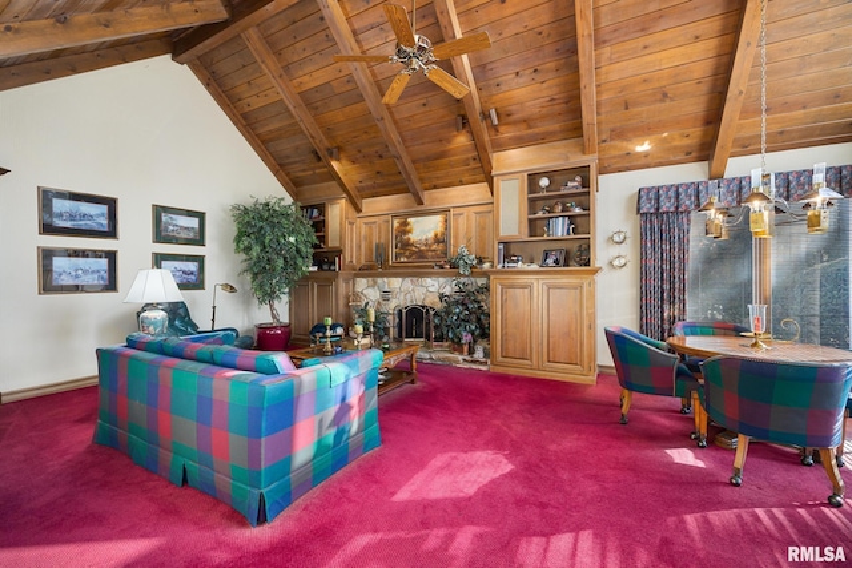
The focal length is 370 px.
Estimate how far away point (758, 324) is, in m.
3.021
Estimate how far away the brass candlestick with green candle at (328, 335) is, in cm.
361.9
